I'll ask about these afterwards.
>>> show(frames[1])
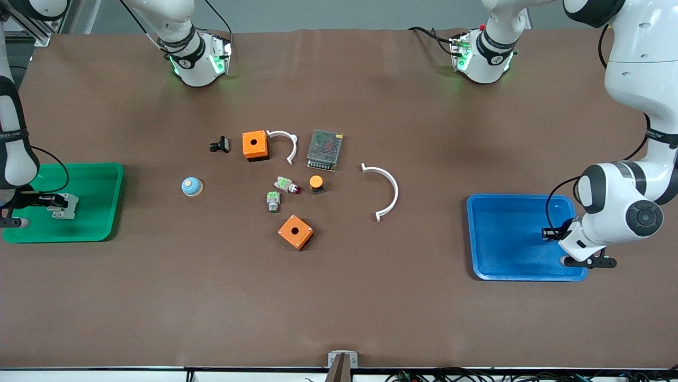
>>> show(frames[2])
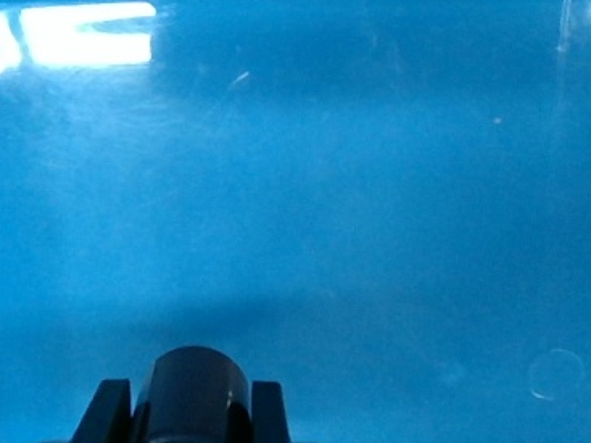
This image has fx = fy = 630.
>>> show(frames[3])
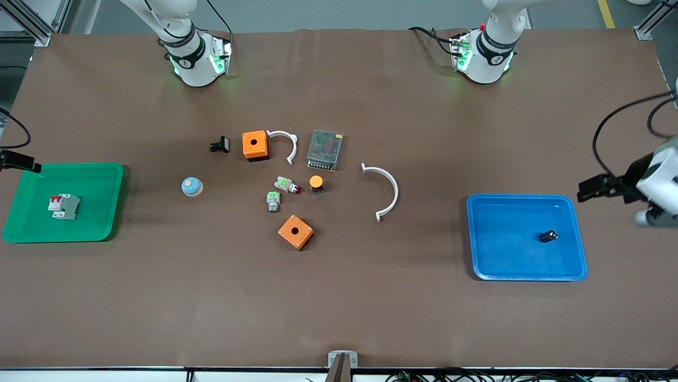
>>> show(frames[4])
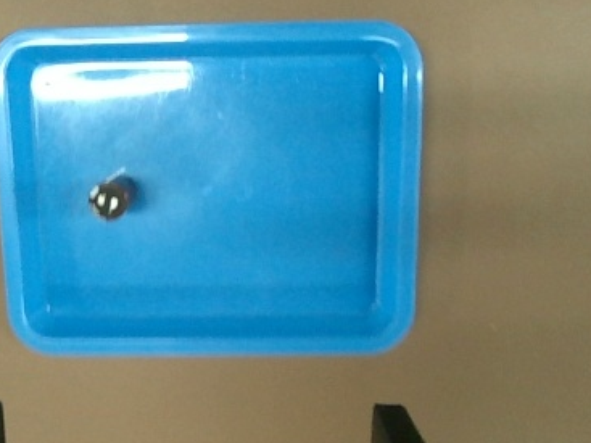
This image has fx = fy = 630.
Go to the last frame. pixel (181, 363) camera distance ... 54 centimeters
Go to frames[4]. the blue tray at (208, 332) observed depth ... 52 centimeters
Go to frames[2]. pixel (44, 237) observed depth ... 17 centimeters
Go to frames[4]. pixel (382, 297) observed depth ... 54 centimeters
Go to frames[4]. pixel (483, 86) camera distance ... 52 centimeters
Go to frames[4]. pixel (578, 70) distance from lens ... 52 centimeters
